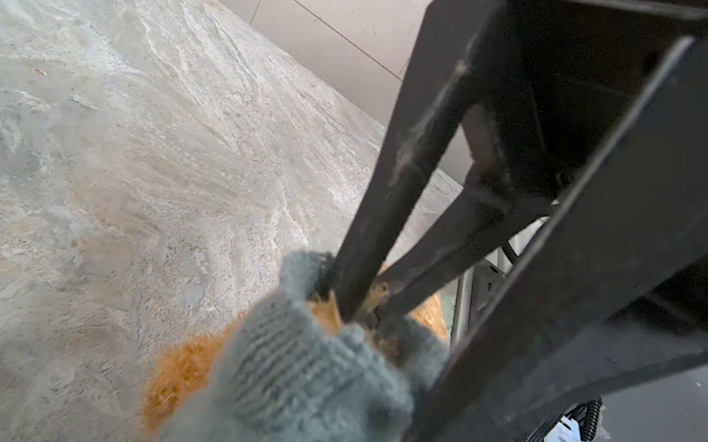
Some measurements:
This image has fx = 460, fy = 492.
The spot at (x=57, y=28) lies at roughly 15.6 inches from the camera.
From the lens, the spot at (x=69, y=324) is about 9.5 inches away.
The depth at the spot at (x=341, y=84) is 27.9 inches.
